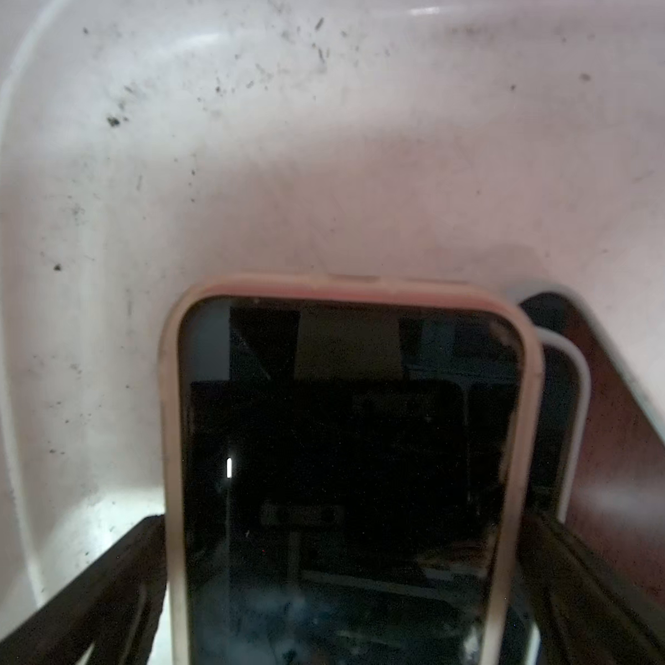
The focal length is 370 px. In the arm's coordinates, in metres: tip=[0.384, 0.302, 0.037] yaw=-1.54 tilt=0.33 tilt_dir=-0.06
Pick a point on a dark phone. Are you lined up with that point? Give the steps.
Dark phone: at (650, 489)
Where the gripper would land: (342, 540)
Gap right in the picture ~ 0.096 m
Gap up in the picture ~ 0.001 m
Picture right, in the arm's axes = (cos(yaw), sin(yaw)) = (cos(-1.54), sin(-1.54)) = (0.031, -1.000)
Picture up, in the arm's axes = (-sin(yaw), cos(yaw)) = (1.000, 0.031)
Move = gap right * picture right + gap up * picture up = 0.096 * (0.031, -1.000) + 0.001 * (1.000, 0.031) = (0.004, -0.096) m
Target = tip + move = (0.384, 0.302) + (0.004, -0.096) = (0.388, 0.206) m
Length of the move = sqrt(0.004**2 + (-0.096)**2) = 0.096 m
Lined up (within 0.02 m)? 0.096 >= 0.02, so no
